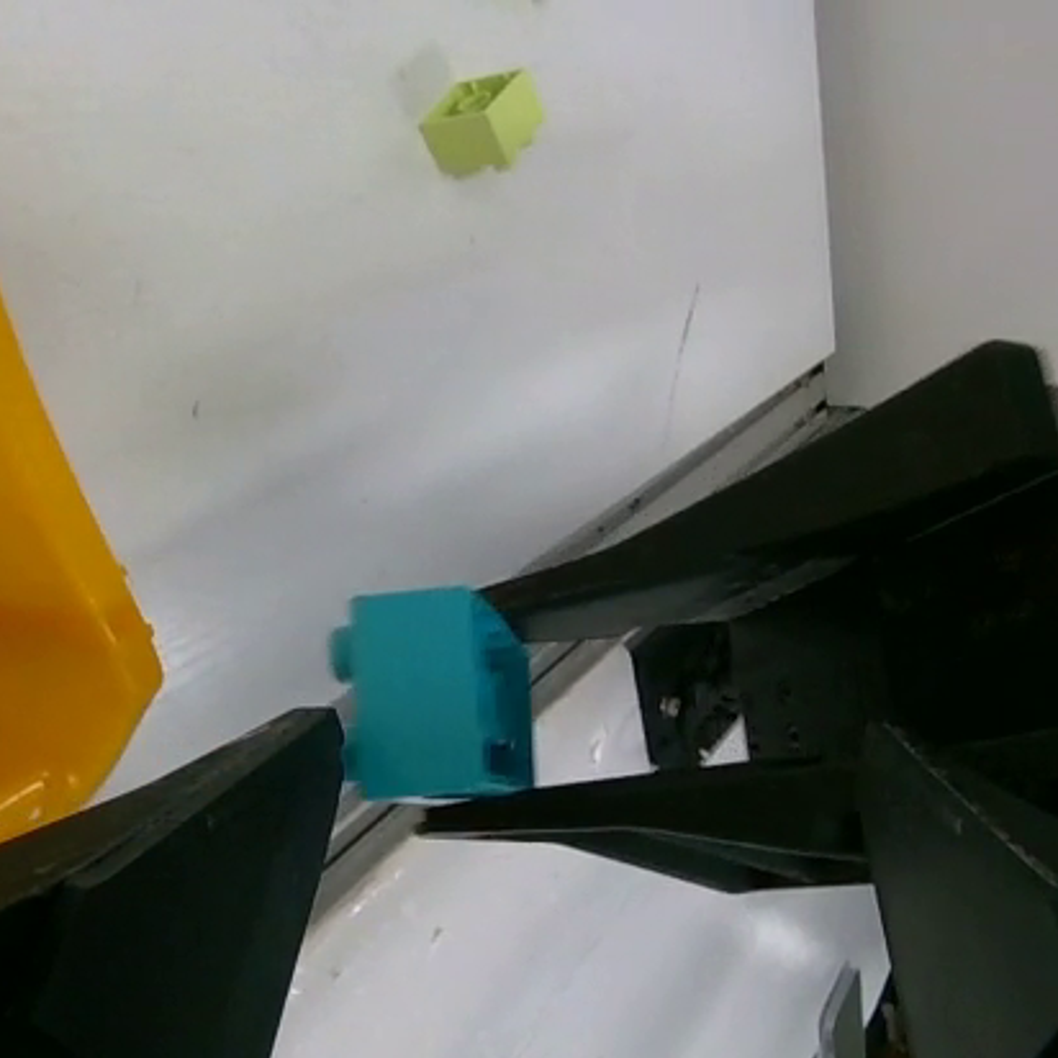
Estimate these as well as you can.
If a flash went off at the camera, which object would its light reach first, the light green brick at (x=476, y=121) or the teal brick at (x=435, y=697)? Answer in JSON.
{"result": "the teal brick"}
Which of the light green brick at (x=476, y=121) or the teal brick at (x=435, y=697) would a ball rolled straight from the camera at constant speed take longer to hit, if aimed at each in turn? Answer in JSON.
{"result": "the light green brick"}
